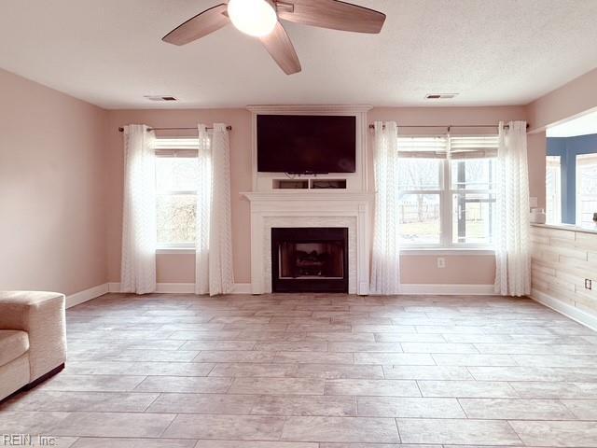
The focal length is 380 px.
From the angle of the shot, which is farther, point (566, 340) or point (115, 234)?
point (115, 234)

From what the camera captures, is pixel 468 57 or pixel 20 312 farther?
pixel 468 57

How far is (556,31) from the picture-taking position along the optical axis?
112 inches

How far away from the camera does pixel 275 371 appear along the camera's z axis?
2.79 metres

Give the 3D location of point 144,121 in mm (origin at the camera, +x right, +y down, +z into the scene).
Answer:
(-2143, -1418, 5312)

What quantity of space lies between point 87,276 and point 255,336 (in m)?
2.77

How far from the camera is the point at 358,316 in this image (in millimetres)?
4121

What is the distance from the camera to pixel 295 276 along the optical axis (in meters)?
5.34

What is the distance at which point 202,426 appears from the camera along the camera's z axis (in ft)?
6.90

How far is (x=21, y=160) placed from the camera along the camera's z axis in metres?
3.89

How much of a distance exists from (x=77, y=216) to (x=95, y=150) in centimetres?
94

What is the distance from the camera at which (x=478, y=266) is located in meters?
5.13

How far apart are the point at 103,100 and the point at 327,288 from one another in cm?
377

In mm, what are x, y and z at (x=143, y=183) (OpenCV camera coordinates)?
(-2094, -547, 5160)

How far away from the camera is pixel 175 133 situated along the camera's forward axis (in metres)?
5.30

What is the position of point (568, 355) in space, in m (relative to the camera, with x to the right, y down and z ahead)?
(2.15, 1.04, 3.04)

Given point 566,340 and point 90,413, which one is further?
point 566,340

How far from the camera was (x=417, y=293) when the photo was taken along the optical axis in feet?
16.9

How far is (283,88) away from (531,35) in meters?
2.39

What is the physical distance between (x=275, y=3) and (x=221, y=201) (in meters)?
3.39

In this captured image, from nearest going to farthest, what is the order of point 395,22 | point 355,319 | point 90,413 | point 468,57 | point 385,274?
1. point 90,413
2. point 395,22
3. point 468,57
4. point 355,319
5. point 385,274

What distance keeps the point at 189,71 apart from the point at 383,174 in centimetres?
269

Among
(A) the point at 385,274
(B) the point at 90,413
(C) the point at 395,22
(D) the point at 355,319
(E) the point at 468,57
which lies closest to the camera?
(B) the point at 90,413
